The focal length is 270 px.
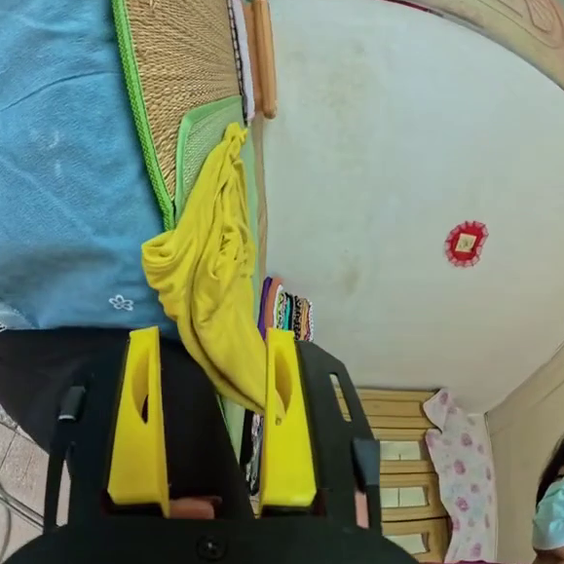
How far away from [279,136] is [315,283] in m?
1.080

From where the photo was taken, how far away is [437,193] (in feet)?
5.071

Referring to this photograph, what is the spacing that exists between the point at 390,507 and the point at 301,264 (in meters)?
2.408

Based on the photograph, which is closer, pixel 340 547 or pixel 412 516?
pixel 340 547

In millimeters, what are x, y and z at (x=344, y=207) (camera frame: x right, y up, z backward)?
(390, 457, -1702)

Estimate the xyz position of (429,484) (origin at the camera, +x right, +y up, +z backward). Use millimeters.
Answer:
(1641, -1866, -2122)

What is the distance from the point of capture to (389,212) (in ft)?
5.532

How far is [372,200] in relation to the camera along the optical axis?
1.645 metres

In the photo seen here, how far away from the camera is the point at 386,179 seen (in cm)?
154.8

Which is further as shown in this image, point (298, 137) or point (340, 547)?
point (298, 137)

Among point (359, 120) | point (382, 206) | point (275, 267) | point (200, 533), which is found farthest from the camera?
point (275, 267)

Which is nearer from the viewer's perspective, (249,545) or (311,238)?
(249,545)

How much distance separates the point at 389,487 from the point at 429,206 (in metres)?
2.448

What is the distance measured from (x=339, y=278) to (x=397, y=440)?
6.118ft

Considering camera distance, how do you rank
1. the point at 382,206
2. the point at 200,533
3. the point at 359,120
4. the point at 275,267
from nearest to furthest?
the point at 200,533 → the point at 359,120 → the point at 382,206 → the point at 275,267

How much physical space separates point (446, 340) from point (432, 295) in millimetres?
637

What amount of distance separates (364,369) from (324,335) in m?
0.712

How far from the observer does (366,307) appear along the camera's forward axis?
7.316 feet

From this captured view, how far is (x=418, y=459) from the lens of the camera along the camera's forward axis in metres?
2.329

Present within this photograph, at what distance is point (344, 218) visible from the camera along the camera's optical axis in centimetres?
175.0

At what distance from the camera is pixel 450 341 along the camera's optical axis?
2.374m

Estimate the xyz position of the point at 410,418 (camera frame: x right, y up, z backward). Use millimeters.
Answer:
(1485, -1370, -2652)

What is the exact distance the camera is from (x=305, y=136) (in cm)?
143.3
